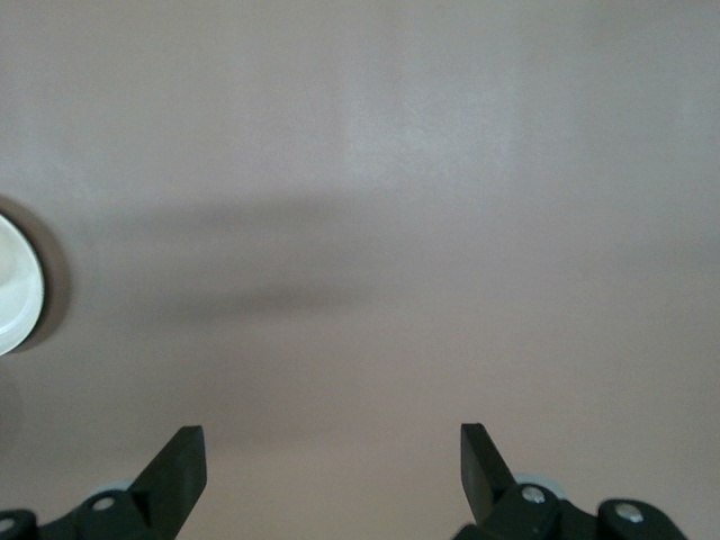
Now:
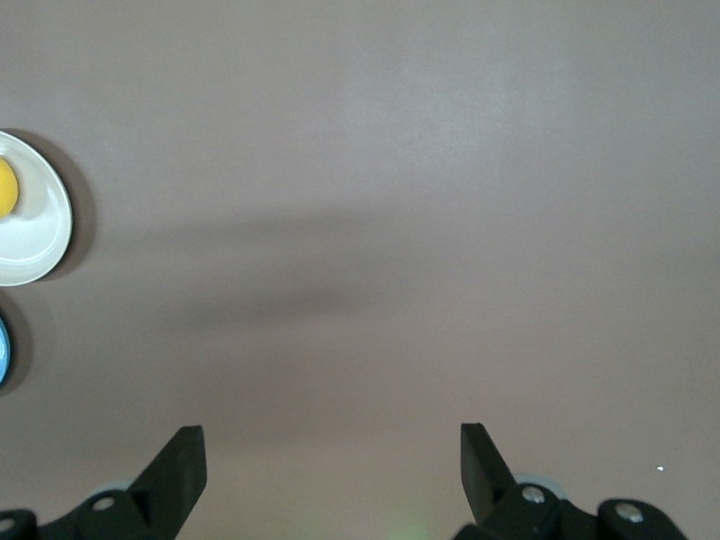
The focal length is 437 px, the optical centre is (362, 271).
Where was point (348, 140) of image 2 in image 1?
[349, 206]
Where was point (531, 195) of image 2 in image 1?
[540, 263]
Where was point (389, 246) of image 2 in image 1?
[393, 317]
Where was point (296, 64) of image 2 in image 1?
[294, 127]
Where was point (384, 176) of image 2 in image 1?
[387, 244]
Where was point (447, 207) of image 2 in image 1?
[453, 276]
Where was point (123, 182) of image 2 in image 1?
[102, 250]
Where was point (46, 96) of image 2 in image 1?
[16, 157]
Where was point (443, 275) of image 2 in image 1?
[449, 345]
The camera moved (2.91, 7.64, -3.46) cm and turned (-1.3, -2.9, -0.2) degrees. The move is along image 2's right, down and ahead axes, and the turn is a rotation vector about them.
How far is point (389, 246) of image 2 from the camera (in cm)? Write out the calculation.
In image 1: (393, 317)
Lens distortion: small
With the camera's turn undone = (393, 317) rotated by (1.3, 2.9, 0.2) degrees = (415, 307)
Parallax in y = 307 - 246 = 61 px
Pixels from centre = 307 - 271 = 36 px
Depth = (focal length * move down - pixels from centre * move ahead) / parallax = (437 * 7.64 - 36 * (-3.46)) / 61 = (3338.68 - (-124.56)) / 61 = 3463.24 / 61 = 56.8 cm
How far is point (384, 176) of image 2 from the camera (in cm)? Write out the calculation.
In image 1: (387, 244)
Lens distortion: small
With the camera's turn undone = (387, 244) rotated by (1.3, 2.9, 0.2) degrees = (409, 234)
Parallax in y = 234 - 176 = 58 px
Pixels from centre = 234 - 271 = -37 px
Depth = (focal length * move down - pixels from centre * move ahead) / parallax = (437 * 7.64 - (-37) * (-3.46)) / 58 = (3338.68 - 128.02) / 58 = 3210.66 / 58 = 55.4 cm
